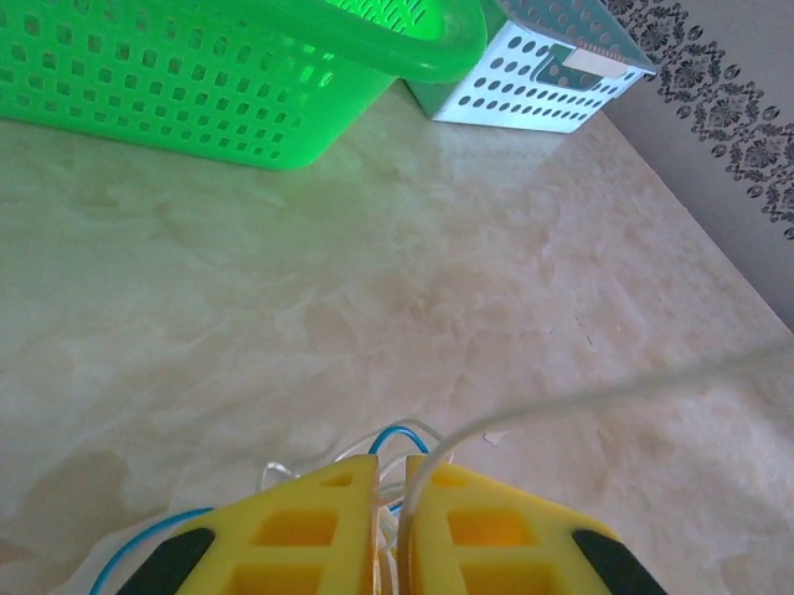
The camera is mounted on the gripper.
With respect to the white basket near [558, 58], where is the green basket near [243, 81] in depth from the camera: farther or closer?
closer
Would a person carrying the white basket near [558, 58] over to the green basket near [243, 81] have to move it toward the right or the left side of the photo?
left
